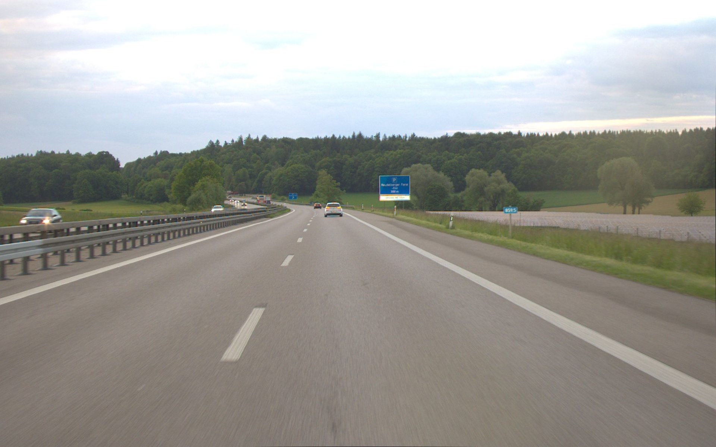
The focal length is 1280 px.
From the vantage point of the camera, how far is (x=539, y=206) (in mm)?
51993

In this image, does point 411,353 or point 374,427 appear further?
point 411,353

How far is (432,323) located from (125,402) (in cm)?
723

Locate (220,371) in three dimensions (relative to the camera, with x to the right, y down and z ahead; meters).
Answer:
(-1.25, 1.40, 11.86)

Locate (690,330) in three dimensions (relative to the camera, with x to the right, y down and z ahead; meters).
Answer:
(4.09, 1.36, 15.64)

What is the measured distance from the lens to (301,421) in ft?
29.8

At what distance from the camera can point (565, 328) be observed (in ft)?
52.3

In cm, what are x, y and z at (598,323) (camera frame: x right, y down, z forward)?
(315, 135, 1656)

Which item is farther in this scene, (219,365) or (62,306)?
(62,306)

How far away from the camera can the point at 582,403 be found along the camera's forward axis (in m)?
9.97

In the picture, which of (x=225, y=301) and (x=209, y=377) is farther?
(x=225, y=301)

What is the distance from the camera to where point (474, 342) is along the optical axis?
14228 mm

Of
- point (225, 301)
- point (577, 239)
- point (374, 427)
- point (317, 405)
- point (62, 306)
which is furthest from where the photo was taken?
point (577, 239)

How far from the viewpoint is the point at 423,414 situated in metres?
9.40

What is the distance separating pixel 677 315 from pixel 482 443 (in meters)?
10.2

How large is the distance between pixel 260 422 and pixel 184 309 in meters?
9.49

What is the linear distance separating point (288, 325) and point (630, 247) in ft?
66.3

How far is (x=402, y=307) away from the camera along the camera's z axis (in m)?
18.7

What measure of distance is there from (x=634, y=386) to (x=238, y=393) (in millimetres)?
3368

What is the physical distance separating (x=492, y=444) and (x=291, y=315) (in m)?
9.65

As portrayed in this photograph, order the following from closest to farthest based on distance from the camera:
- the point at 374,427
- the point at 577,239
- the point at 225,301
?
1. the point at 374,427
2. the point at 225,301
3. the point at 577,239

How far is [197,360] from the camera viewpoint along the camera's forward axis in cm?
1258

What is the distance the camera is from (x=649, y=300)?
2039 centimetres
